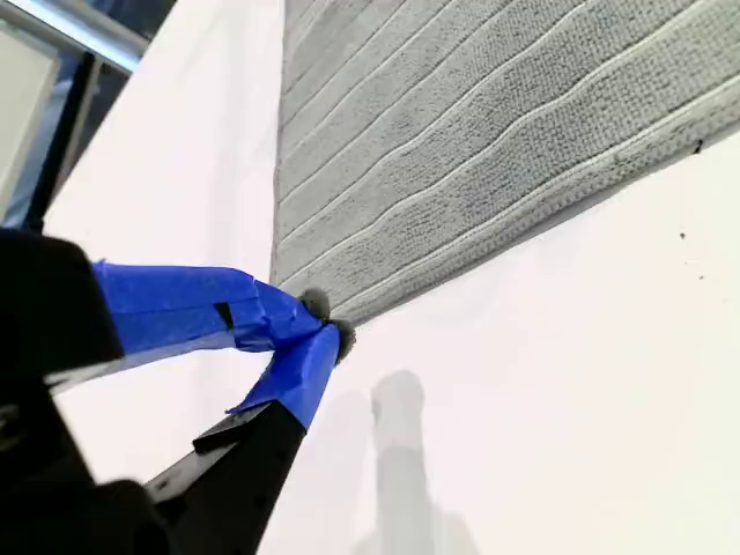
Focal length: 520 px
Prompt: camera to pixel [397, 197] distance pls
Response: About 0.153 m.

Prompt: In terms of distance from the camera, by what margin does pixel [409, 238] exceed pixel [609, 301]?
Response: About 0.045 m.

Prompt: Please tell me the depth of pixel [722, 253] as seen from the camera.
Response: About 0.087 m.

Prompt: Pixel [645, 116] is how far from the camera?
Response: About 0.105 m.

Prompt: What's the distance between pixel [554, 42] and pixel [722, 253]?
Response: About 0.069 m.

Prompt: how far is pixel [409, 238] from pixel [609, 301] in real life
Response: About 0.058 m.

